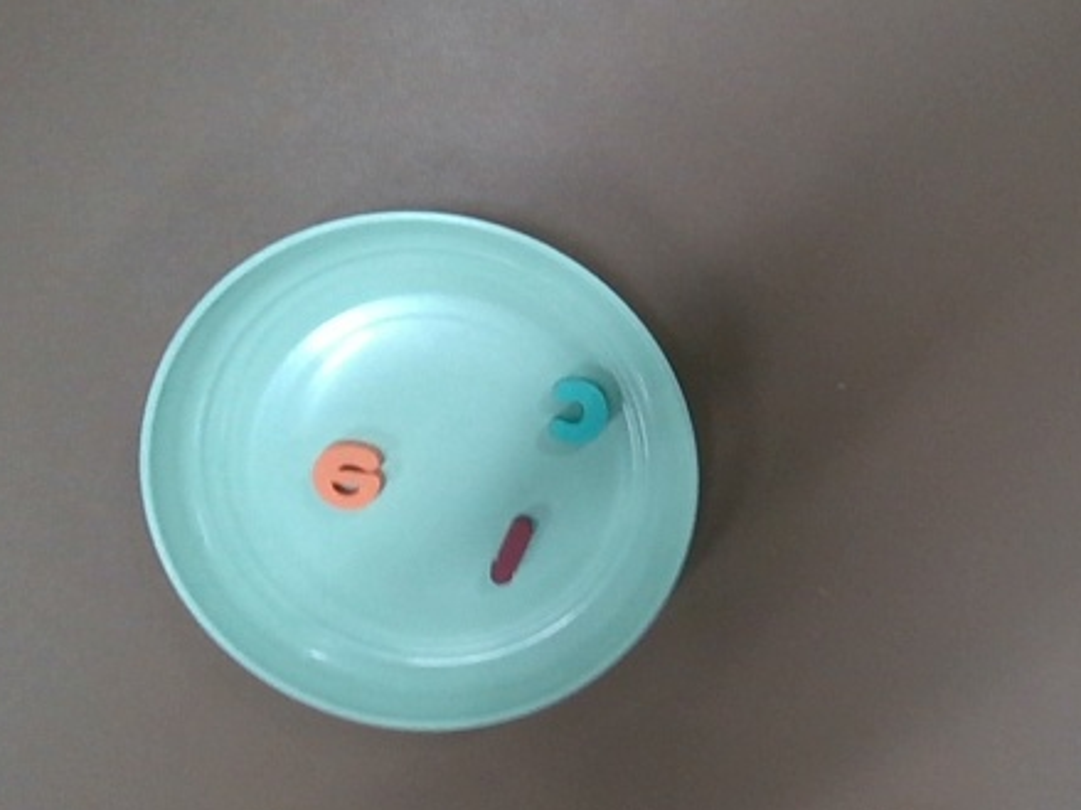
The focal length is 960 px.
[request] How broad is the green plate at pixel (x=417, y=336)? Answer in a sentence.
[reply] From the image, the width of the green plate at pixel (x=417, y=336) is estimated at 197 mm.
